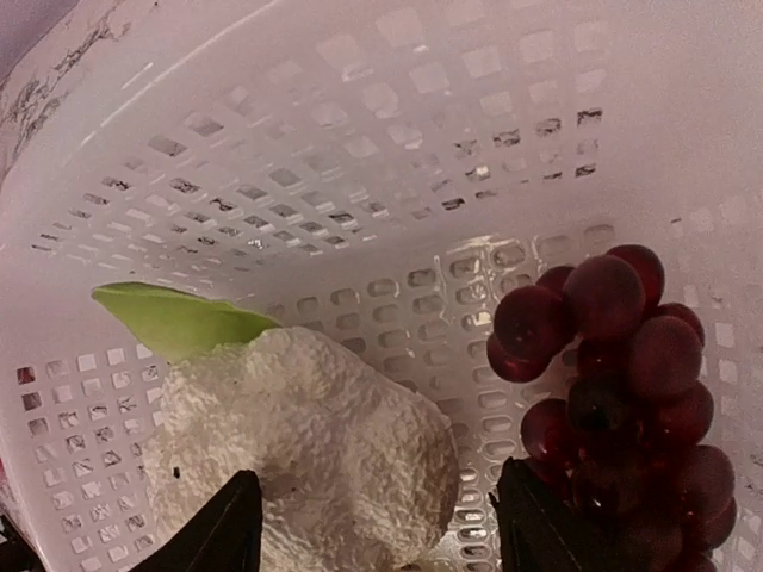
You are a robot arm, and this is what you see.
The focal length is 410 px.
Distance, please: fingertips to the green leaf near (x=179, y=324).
8.0 centimeters
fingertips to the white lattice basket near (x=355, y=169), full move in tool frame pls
left: 0.5 centimeters, up: 7.0 centimeters, forward: 3.5 centimeters
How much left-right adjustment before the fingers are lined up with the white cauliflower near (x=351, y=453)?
left: 0.7 centimeters
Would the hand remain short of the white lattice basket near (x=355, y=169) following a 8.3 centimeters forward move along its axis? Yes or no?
no
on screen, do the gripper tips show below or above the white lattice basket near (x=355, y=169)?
below
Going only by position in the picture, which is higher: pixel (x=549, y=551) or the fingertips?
the fingertips
